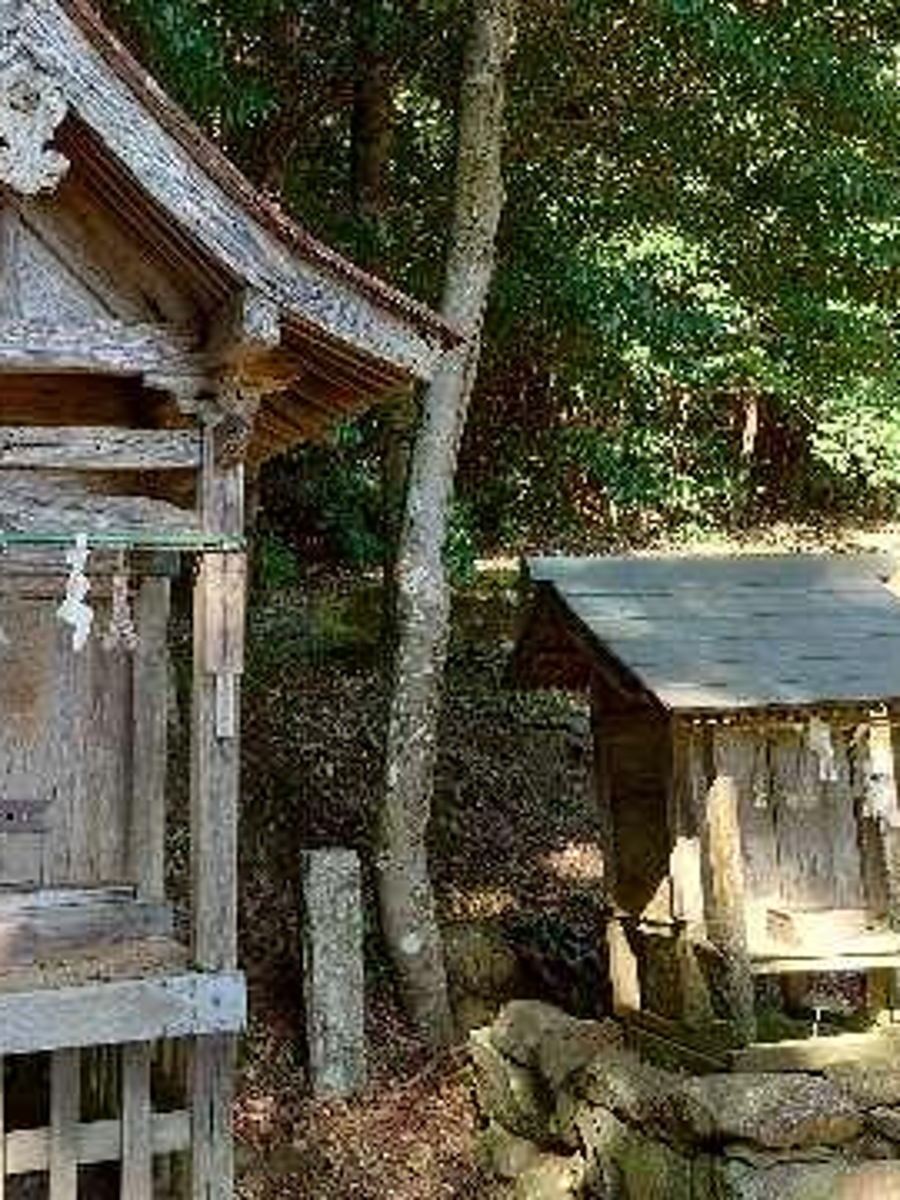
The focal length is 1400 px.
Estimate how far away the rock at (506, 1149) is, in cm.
682.8
